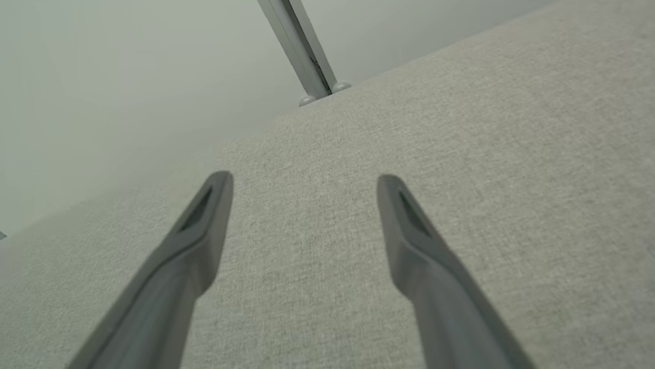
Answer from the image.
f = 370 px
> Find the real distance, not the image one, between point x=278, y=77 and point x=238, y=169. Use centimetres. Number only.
38.9
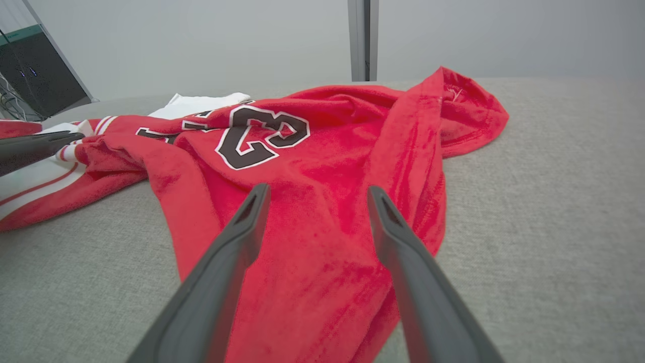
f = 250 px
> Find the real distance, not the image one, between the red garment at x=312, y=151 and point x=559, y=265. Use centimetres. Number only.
16.6
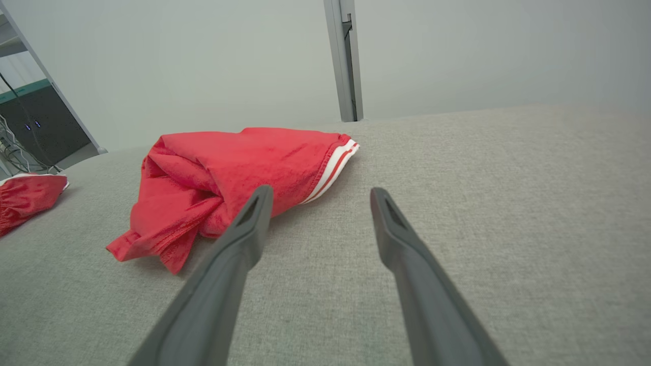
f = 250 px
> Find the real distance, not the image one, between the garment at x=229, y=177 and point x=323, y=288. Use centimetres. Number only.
11.0
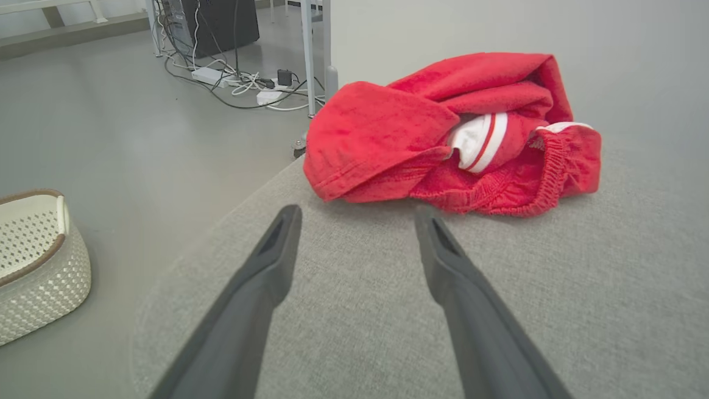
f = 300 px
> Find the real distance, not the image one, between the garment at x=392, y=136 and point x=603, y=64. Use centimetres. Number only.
62.1
